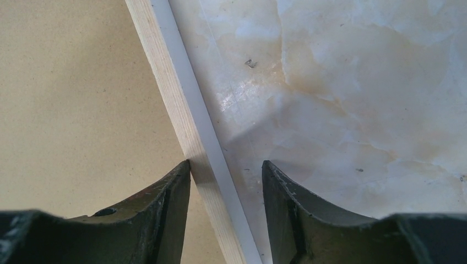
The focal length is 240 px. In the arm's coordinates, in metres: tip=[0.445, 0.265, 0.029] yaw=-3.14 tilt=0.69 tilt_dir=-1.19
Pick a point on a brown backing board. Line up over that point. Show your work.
Brown backing board: pixel (71, 99)
Spot straight below the gripper: (231, 161)
Offset right in the picture ≈ -0.122 m
Offset up in the picture ≈ 0.037 m
Picture right, in the arm's axes = (cos(yaw), sin(yaw)) = (cos(-3.14), sin(-3.14)) = (-1.000, -0.002)
Picture up, in the arm's axes = (-sin(yaw), cos(yaw)) = (0.002, -1.000)
Move = offset right × picture right + offset up × picture up = -0.122 × (-1.000, -0.002) + 0.037 × (0.002, -1.000) = (0.122, -0.037) m
Target = tip + move = (0.445, 0.265) + (0.122, -0.037) = (0.567, 0.228) m
Distance to move = √(0.122² + (-0.037)²) = 0.127 m
Already lined up (within 0.02 m)? 0.127 ≥ 0.02, so no
